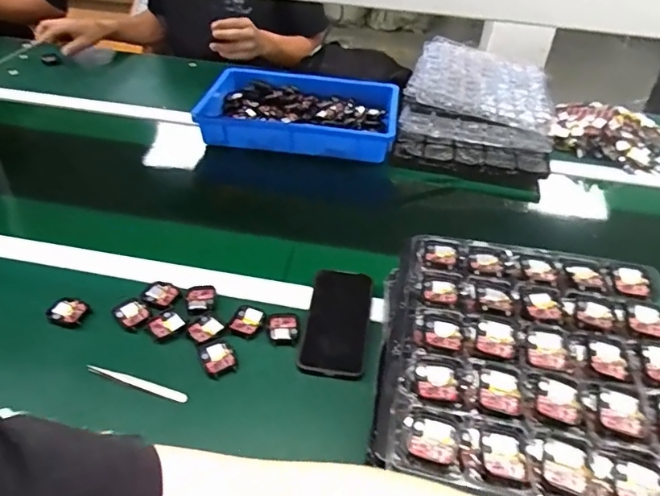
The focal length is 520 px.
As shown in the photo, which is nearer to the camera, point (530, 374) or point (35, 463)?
point (35, 463)

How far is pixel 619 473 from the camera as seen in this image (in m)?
0.394

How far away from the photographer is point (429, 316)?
0.503 metres

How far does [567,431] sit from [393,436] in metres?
0.139

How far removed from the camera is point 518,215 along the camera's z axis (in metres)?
1.052

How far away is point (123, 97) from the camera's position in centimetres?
139.9

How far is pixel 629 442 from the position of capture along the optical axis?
16.33 inches

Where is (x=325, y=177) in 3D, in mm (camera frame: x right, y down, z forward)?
(-9, -140, 1030)

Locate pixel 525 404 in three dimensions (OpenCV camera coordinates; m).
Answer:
(0.164, 0.131, 0.431)

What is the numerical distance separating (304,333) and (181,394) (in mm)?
159

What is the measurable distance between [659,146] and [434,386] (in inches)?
34.42

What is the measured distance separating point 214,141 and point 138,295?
43.6 centimetres

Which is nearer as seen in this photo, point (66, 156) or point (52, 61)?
point (66, 156)

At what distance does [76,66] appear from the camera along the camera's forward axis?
1.379 m

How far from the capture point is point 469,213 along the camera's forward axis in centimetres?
104.2

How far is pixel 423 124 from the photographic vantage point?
3.252 feet

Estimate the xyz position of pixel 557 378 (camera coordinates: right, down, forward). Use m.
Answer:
(0.200, 0.114, 0.454)

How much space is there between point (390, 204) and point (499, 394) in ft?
2.048

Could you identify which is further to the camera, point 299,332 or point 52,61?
point 52,61

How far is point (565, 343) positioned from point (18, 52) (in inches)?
62.70

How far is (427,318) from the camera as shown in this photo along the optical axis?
0.502 meters

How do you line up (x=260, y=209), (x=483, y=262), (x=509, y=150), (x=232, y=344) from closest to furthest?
(x=483, y=262) → (x=232, y=344) → (x=509, y=150) → (x=260, y=209)

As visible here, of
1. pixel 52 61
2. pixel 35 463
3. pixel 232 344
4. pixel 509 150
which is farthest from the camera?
pixel 52 61
